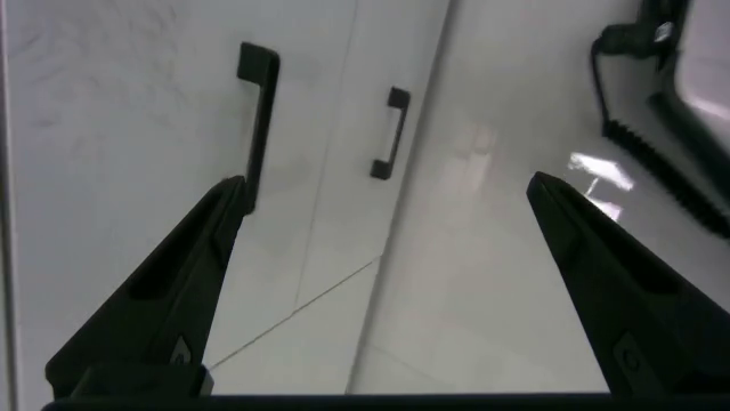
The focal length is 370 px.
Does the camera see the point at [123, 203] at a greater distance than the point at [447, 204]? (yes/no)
No.
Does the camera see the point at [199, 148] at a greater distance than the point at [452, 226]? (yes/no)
No.
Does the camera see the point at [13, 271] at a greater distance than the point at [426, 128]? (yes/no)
No.
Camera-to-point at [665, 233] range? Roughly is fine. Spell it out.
Forty-four centimetres.
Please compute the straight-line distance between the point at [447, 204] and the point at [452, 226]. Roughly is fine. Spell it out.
Three centimetres.
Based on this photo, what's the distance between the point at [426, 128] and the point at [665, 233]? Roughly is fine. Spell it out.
Thirty-four centimetres.
